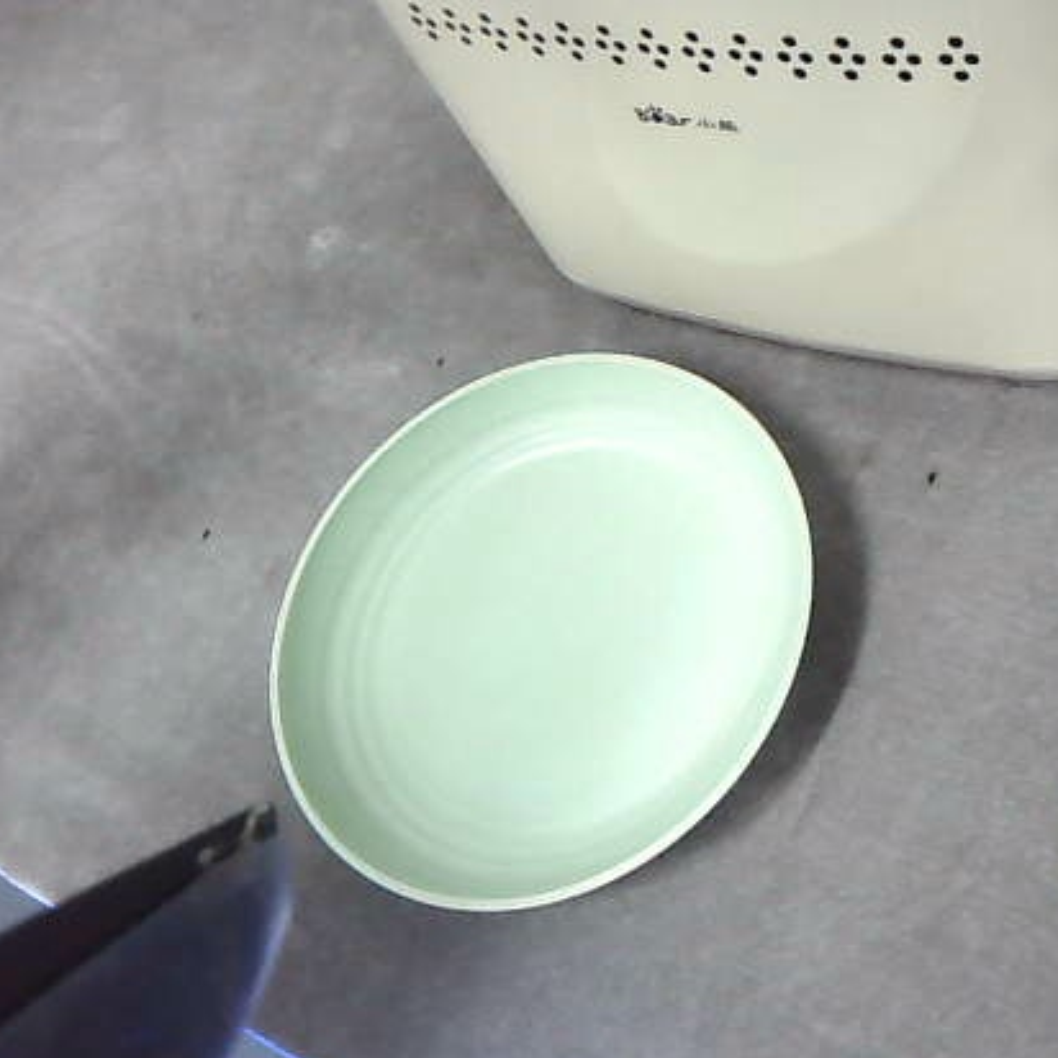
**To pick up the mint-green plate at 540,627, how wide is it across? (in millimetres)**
About 200 millimetres

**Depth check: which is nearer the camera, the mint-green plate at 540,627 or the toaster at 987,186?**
The toaster

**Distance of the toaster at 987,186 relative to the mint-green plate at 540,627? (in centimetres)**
About 20.6 centimetres

